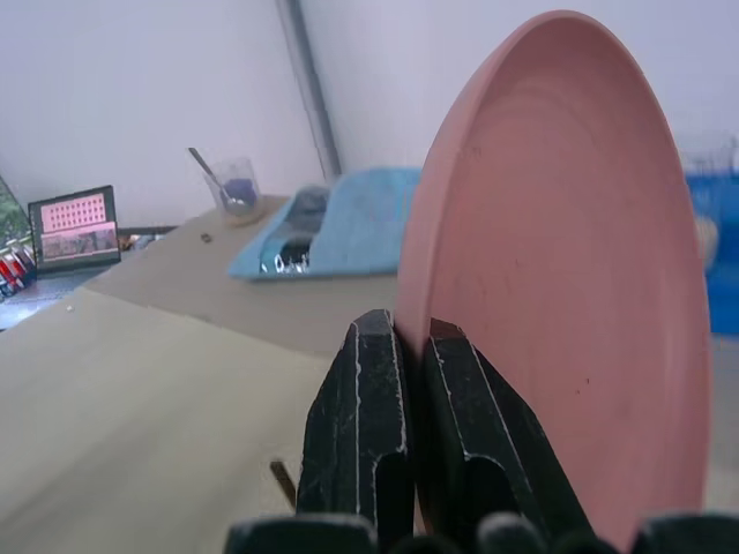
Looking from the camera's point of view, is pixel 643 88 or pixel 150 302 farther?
pixel 150 302

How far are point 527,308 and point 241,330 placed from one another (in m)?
0.459

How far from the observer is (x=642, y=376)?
0.183 metres

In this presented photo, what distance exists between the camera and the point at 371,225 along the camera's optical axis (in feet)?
1.981

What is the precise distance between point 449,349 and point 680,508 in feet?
0.515

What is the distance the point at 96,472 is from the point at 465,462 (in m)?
0.446

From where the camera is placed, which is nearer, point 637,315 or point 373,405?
point 373,405

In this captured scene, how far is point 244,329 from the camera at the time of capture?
54.9cm

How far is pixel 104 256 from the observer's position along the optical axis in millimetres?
1190

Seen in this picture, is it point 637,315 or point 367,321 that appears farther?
point 637,315

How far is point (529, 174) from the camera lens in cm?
13.8

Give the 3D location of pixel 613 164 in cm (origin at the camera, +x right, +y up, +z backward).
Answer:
(9.3, 4.2, -16.8)

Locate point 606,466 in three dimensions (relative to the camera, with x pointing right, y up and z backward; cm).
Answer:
(8.7, -6.7, -16.0)

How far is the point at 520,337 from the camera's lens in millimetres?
133

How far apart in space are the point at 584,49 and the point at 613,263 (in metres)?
0.081

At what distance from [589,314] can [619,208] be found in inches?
1.80

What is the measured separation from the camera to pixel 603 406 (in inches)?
6.45

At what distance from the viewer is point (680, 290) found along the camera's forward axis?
0.638ft

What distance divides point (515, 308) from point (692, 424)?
11.8 centimetres

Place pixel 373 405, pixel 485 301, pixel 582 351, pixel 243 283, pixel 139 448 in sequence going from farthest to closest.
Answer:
1. pixel 243 283
2. pixel 139 448
3. pixel 582 351
4. pixel 485 301
5. pixel 373 405

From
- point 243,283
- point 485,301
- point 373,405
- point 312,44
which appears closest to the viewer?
point 373,405

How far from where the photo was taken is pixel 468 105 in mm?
91

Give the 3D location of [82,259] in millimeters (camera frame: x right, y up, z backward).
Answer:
(-751, 50, -1208)
